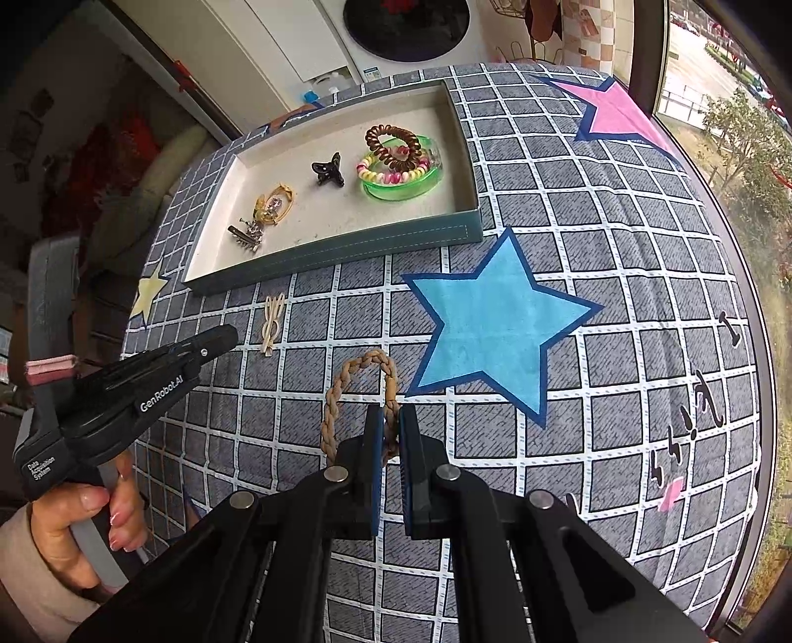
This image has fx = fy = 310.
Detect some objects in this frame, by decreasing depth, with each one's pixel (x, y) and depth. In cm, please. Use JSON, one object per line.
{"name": "silver hair clip", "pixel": [251, 239], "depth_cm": 28.0}
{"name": "brown spiral hair tie", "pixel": [411, 139], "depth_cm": 21.9}
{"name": "colorful beaded bracelet", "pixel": [388, 177], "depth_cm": 21.1}

